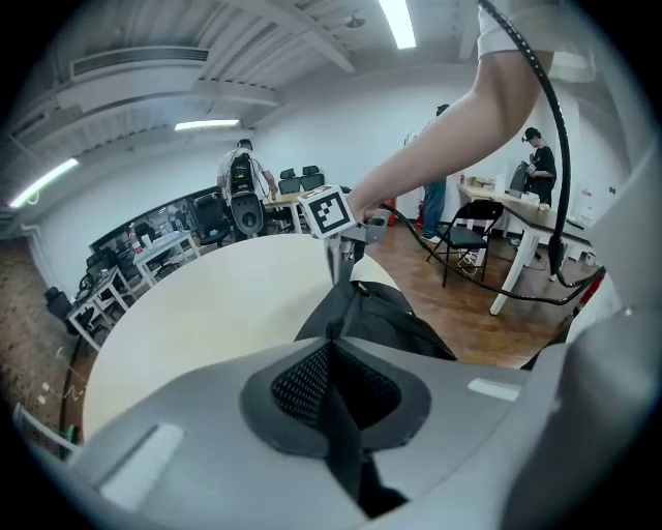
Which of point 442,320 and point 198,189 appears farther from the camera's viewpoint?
point 198,189

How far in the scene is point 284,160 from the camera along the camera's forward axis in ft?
10.178

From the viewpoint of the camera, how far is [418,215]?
249.8 cm

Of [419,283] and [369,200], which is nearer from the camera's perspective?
[369,200]

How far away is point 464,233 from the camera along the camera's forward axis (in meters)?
1.172

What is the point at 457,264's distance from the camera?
56.97 inches

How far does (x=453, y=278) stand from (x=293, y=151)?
3579mm

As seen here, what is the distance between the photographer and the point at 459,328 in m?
0.852

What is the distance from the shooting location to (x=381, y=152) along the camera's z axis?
2193mm

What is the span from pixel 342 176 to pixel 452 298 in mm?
2654

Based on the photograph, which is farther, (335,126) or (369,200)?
(335,126)

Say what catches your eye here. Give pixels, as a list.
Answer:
- bag [389,317]

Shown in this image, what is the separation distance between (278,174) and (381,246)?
9.905 feet

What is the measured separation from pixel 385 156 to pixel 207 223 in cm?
324.9

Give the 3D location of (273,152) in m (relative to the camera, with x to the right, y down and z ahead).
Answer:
(-1.323, -2.523, 3.106)

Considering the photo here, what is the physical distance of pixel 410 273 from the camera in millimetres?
1451

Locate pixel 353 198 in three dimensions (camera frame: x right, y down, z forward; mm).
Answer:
(38, -102, 244)

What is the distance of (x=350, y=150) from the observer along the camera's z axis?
7.888ft
